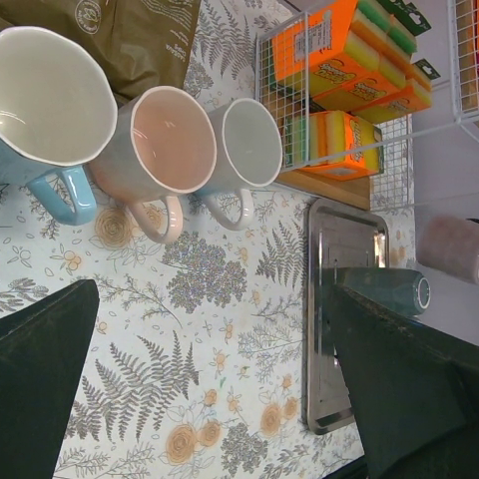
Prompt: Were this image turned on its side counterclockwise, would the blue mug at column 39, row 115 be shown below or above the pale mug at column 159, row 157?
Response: Below.

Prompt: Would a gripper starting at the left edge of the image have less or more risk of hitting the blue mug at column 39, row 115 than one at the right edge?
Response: More.

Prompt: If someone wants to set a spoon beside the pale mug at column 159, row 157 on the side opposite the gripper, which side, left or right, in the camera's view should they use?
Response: Left.

